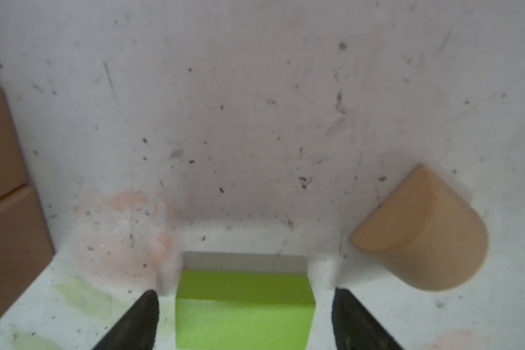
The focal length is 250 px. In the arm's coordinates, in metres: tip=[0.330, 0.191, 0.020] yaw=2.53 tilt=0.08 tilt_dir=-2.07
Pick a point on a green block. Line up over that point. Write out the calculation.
Green block: pixel (244, 319)
Spot straight below the gripper: (243, 305)
Gap right in the picture ≈ 0.001 m
Gap up in the picture ≈ 0.000 m
Picture right, in the arm's axes = (cos(yaw), sin(yaw)) = (cos(2.53), sin(2.53)) = (-0.819, 0.574)
Picture up, in the arm's axes = (-sin(yaw), cos(yaw)) = (-0.574, -0.819)
Move = gap right × picture right + gap up × picture up = 0.001 × (-0.819, 0.574) + 0.000 × (-0.574, -0.819) = (-0.001, 0.001) m
New position = tip + move = (0.330, 0.191) + (-0.001, 0.001) = (0.329, 0.192) m
Length of the move = √((-0.001)² + 0.001²) = 0.001 m
Lined up already (within 0.02 m)? 0.001 < 0.02, so yes
